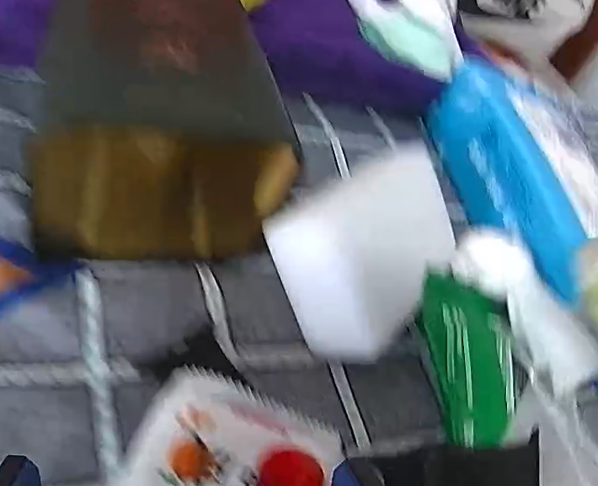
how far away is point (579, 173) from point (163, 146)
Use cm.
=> About 23.4 cm
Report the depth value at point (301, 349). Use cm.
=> About 18.2 cm
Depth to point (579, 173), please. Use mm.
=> About 262 mm
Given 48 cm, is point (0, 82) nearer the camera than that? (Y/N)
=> Y
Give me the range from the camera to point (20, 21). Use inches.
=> About 7.6 in
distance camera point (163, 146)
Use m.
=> About 0.135 m
